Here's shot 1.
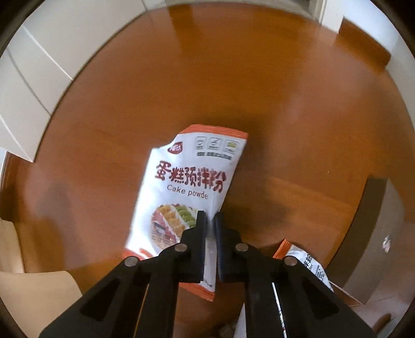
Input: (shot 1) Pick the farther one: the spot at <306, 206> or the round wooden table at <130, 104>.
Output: round wooden table at <130, 104>
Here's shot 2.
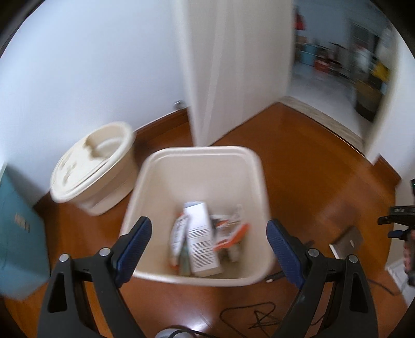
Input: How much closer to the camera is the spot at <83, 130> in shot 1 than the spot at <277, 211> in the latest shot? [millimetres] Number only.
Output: 233
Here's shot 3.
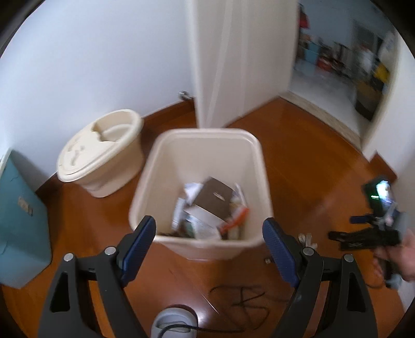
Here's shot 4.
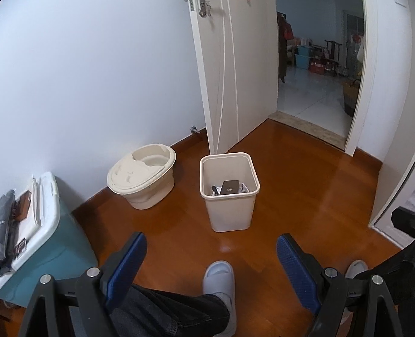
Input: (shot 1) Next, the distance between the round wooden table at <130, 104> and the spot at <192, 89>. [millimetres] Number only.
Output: 110
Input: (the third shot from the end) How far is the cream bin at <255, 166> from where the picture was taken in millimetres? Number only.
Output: 267
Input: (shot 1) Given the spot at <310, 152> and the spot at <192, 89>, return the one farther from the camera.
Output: spot at <192, 89>
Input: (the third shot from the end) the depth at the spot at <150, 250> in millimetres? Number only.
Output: 259
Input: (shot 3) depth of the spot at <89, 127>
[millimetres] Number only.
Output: 510
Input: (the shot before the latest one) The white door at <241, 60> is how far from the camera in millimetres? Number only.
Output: 552
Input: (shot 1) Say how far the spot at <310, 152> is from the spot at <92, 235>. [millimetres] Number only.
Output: 320
